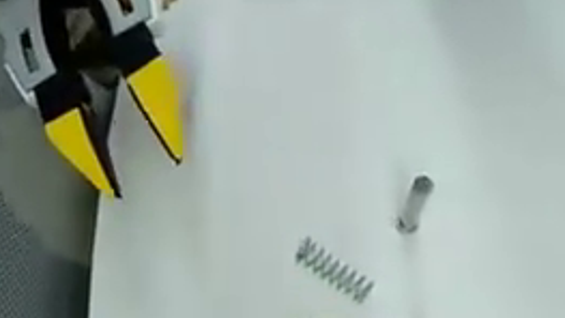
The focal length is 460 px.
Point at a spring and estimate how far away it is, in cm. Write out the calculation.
Position in the image: (312, 256)
Edges: (300, 247), (368, 295)
Size in pixels = √((368 − 300)² + (295 − 247)²) = 83 px
Actual size ≈ 5.3 cm
Distance = focal length × actual size / size in pixels = 460 × 5.3 / 83 = 29.4 cm
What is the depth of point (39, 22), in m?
0.20
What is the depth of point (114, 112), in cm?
35.4
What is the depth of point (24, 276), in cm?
26.8
